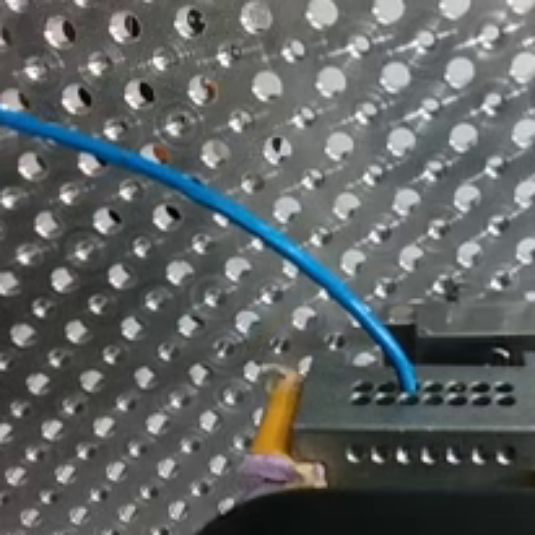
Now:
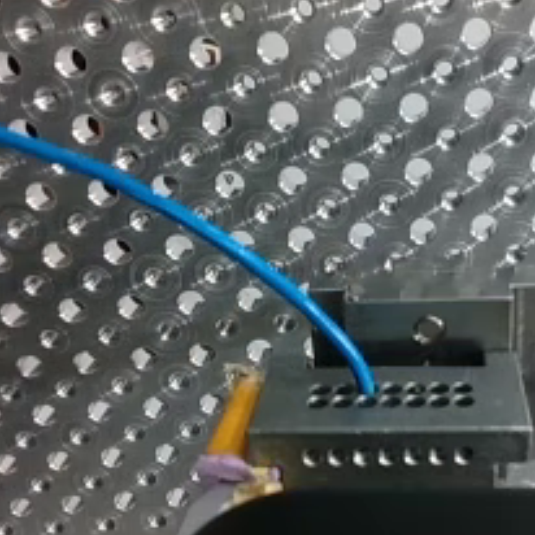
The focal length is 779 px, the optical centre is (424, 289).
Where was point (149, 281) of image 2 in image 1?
[209, 301]
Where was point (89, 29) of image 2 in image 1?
[158, 64]
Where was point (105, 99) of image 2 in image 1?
[172, 130]
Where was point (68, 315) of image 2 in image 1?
[130, 332]
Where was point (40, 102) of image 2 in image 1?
[110, 132]
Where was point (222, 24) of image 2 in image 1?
[283, 60]
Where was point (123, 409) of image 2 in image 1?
[180, 421]
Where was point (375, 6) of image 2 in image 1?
[428, 42]
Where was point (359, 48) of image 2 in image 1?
[413, 81]
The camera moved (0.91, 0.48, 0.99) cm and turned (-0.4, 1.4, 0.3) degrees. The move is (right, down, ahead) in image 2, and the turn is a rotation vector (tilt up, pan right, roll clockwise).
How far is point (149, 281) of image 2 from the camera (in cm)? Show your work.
In image 1: (209, 301)
Lens distortion: small
With the camera's turn undone = (209, 301) rotated by (0.4, -1.4, -0.3) degrees = (188, 297)
Parallax in x = 188 - 149 = 39 px
Pixels from centre = 188 - 424 = -236 px
Depth = (focal length * move right - pixels from centre * move ahead) / parallax = (779 * 0.91 - (-236) * 0.99) / 39 = (708.89 - (-233.64)) / 39 = 942.53 / 39 = 24.2 cm
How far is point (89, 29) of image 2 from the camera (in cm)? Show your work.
In image 1: (158, 64)
Lens distortion: small
With the camera's turn undone = (158, 64) rotated by (0.4, -1.4, -0.3) degrees = (135, 58)
Parallax in x = 135 - 89 = 46 px
Pixels from centre = 135 - 424 = -289 px
Depth = (focal length * move right - pixels from centre * move ahead) / parallax = (779 * 0.91 - (-289) * 0.99) / 46 = (708.89 - (-286.11)) / 46 = 995 / 46 = 21.6 cm
